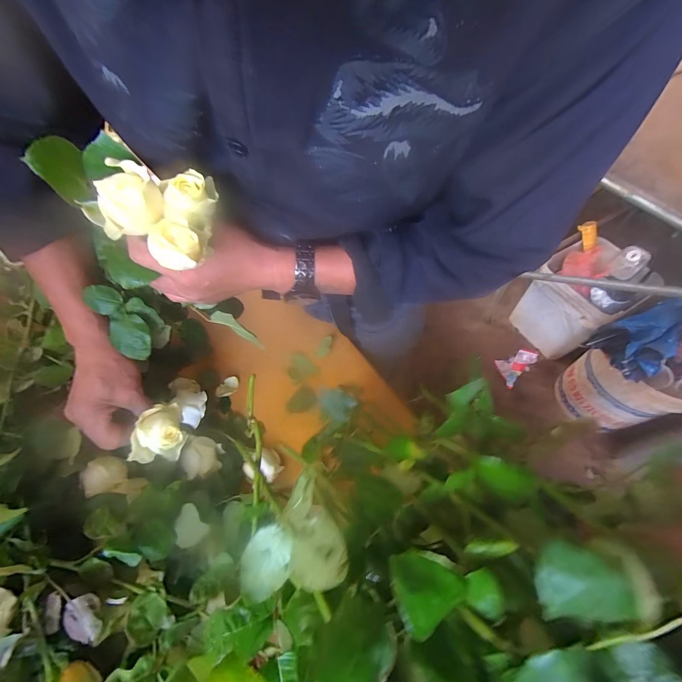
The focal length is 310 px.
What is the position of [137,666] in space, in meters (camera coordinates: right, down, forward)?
(-0.166, 0.266, 0.255)

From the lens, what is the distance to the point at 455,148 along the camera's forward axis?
0.604 feet

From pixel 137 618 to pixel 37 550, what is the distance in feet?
0.39

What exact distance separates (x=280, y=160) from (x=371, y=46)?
0.275 ft

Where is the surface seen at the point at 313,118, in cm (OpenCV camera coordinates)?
(-1.6, -13.0, 18.2)

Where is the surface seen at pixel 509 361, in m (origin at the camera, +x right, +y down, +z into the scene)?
(0.687, 0.084, 1.272)

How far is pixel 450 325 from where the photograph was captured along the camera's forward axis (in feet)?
4.53

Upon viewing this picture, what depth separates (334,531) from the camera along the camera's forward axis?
0.693 feet

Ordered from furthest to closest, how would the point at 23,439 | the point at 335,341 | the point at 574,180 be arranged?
the point at 335,341, the point at 23,439, the point at 574,180

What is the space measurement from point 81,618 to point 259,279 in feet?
1.13

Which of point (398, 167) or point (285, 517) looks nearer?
point (398, 167)

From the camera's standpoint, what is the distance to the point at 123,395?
1.166 feet

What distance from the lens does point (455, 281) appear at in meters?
0.30

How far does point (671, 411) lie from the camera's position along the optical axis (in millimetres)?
900

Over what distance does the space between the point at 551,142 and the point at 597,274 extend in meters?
1.11

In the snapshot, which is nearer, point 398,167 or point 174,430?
point 398,167

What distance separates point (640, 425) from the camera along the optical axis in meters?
1.01

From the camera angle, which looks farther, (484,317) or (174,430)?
(484,317)

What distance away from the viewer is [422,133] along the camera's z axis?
0.17 m

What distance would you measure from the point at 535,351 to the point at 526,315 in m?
0.15

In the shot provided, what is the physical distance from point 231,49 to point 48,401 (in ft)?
1.53

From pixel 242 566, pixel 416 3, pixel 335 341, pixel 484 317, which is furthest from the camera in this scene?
pixel 484 317

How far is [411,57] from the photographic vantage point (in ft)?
0.52
